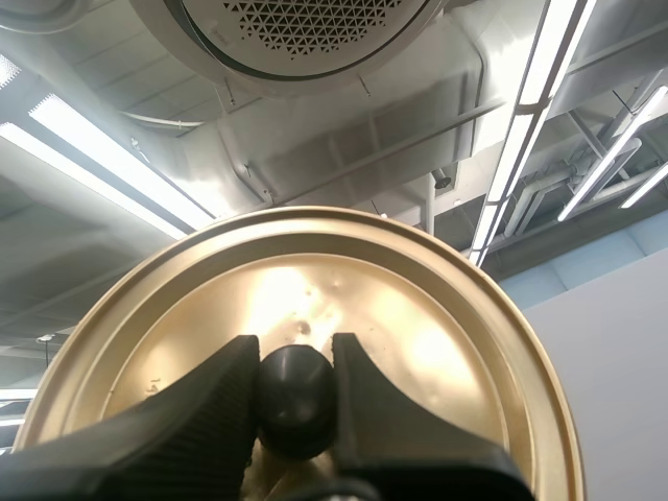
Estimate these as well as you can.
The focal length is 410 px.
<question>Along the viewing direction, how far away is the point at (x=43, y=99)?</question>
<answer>1.20 m or so.</answer>
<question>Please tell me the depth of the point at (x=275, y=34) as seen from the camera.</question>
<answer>That's 1.23 m.</answer>
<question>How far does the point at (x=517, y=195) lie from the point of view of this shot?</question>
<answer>The point at (x=517, y=195) sits about 4.73 m away.</answer>
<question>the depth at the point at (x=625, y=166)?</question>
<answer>Approximately 5.01 m.</answer>
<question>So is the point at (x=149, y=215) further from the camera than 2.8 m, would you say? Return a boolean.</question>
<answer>false</answer>
